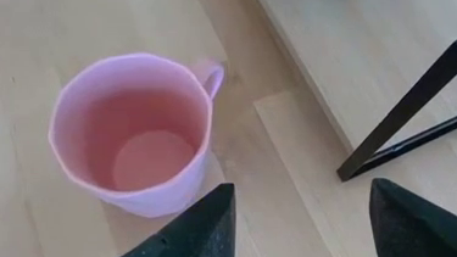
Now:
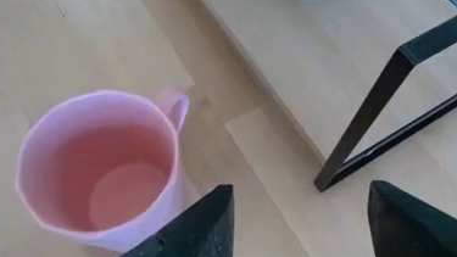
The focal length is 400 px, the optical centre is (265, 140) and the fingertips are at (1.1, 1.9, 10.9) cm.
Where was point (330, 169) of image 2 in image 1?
[357, 160]
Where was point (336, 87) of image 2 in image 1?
[372, 78]
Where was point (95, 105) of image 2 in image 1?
[132, 67]
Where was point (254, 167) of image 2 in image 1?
[279, 150]
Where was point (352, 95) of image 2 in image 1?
[387, 90]
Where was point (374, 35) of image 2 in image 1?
[417, 30]
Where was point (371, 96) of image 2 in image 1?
[416, 89]
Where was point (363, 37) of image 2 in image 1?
[405, 30]
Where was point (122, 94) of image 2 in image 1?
[159, 59]
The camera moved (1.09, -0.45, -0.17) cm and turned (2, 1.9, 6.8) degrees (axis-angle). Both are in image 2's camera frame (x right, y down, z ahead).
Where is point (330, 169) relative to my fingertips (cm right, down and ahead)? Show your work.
Match in image 1: (357, 160)
Lens distortion: small
Corrected for the turn = (357, 160) rotated by (-2, -1.9, -6.8) degrees = (346, 164)
Shift in x = 346 - 330 = 16 px
Pixels from centre = 346 - 265 = 81 px
Depth = (focal length * move right - pixels from centre * move ahead) / shift = (400 * 1.09 - 81 * (-0.17)) / 16 = (436 - (-13.77)) / 16 = 449.77 / 16 = 28.1 cm
Right of the camera = (x - centre x) * depth / focal length = (330 - 265) * 28.1 / 400 = 4.6 cm
Down from the camera = (y - centre y) * depth / focal length = (169 - 140) * 28.1 / 400 = 2.0 cm
Offset = (right, down, depth) - fingertips = (4.6, 2.0, 28.1) - (1.1, 1.9, 10.9) = (3.5, 0.1, 17.2) cm
Would closing now pinch that exact spot? no
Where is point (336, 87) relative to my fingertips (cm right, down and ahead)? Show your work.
Match in image 1: (372, 78)
Lens distortion: small
Corrected for the turn = (372, 78) rotated by (-2, -1.9, -6.8) degrees = (350, 81)
Shift in x = 350 - 336 = 14 px
Pixels from centre = 350 - 265 = 85 px
Depth = (focal length * move right - pixels from centre * move ahead) / shift = (400 * 1.09 - 85 * (-0.17)) / 14 = (436 - (-14.45)) / 14 = 450.45 / 14 = 32.2 cm
Right of the camera = (x - centre x) * depth / focal length = (336 - 265) * 32.2 / 400 = 5.7 cm
Down from the camera = (y - centre y) * depth / focal length = (87 - 140) * 32.2 / 400 = -4.3 cm
Offset = (right, down, depth) - fingertips = (5.7, -4.3, 32.2) - (1.1, 1.9, 10.9) = (4.6, -6.2, 21.3) cm
Would closing now pinch that exact spot? no
